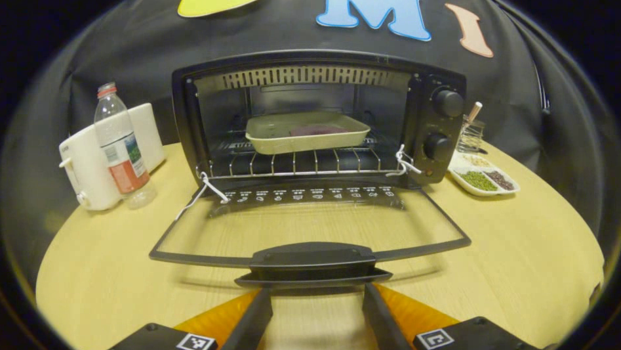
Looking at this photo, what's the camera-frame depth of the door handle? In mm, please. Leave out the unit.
134

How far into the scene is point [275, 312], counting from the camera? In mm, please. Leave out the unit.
134

